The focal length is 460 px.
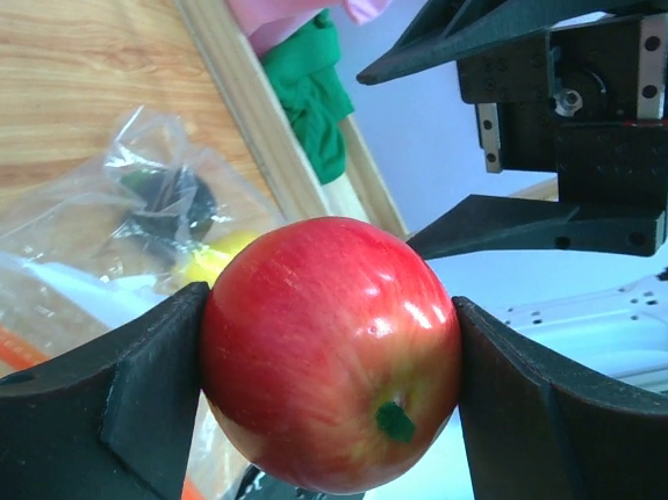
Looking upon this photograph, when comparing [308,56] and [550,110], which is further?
[308,56]

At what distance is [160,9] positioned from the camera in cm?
47.8

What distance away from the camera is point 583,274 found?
0.75m

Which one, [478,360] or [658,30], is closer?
[478,360]

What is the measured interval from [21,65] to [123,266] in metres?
0.16

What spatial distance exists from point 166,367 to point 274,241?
0.04 meters

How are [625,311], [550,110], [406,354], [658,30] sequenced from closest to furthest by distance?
[406,354] → [658,30] → [550,110] → [625,311]

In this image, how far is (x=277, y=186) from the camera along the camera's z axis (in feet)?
1.75

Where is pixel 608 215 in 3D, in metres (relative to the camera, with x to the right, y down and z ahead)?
(0.132, -0.017, 0.216)

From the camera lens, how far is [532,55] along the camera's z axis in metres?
0.21

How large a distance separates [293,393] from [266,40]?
510 millimetres

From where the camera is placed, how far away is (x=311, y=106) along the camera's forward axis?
24.77 inches

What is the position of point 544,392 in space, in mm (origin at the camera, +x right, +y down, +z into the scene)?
(36, 24, 77)

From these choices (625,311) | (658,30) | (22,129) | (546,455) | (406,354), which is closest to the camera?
(546,455)

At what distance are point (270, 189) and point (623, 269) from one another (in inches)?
23.08

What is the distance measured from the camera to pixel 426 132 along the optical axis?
0.77 metres

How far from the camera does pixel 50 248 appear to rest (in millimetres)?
292

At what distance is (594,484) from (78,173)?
357mm

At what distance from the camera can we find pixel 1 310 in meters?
0.26

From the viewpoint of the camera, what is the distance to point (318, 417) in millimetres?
101

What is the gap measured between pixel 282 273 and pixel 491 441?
0.203ft

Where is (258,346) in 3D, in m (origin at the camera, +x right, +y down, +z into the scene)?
(-0.017, 0.022, 0.104)

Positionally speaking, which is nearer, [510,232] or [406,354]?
[406,354]
